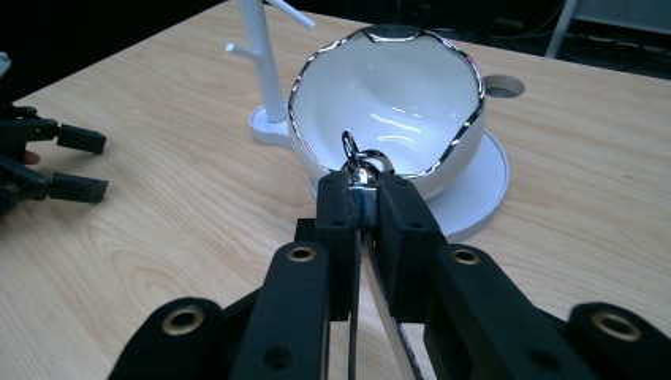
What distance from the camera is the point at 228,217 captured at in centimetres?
29.1

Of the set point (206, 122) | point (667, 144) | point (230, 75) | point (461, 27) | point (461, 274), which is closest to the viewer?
point (461, 274)

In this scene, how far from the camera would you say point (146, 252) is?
0.902 feet

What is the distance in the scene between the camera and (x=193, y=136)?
37.5 centimetres

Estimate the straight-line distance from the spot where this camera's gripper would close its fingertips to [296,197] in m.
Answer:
0.19

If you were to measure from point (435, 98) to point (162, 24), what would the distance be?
758 millimetres

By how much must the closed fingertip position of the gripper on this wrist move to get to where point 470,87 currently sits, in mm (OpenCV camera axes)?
(82, -74, 116)

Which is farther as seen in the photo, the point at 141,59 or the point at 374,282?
the point at 141,59

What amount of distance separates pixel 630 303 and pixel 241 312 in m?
0.25

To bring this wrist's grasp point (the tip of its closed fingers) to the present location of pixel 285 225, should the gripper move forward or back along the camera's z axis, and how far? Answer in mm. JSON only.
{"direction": "forward", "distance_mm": 167}

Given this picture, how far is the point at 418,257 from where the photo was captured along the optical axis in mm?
78

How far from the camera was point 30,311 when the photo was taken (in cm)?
24.9

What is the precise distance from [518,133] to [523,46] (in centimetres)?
166.0

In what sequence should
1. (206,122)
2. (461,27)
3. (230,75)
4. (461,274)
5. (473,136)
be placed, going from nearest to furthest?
(461,274), (473,136), (206,122), (230,75), (461,27)

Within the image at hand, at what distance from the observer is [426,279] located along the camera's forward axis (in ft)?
0.26

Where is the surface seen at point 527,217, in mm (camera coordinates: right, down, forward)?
(147, 21, 261)

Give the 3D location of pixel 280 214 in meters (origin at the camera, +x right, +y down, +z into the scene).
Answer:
(-0.045, 0.021, 0.288)

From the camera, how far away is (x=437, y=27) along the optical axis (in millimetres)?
1835

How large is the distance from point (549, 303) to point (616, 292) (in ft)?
0.14

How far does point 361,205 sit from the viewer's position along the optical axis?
11.0 cm

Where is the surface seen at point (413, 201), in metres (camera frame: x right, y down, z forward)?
(0.021, 0.003, 0.090)

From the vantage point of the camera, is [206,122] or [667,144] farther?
[206,122]

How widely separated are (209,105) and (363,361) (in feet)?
1.11

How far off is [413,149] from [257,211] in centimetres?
14.0

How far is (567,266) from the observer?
9.11 inches

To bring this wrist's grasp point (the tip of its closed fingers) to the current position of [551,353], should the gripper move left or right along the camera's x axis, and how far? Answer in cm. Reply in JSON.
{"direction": "right", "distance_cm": 2.2}

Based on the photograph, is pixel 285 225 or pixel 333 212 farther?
pixel 285 225
